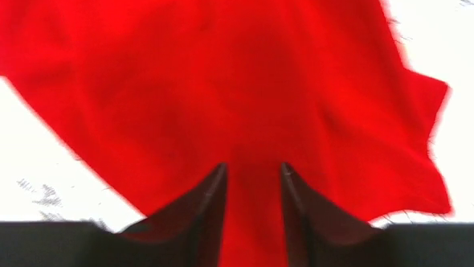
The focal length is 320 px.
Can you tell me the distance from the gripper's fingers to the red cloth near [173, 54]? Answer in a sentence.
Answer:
That's about 67 mm.
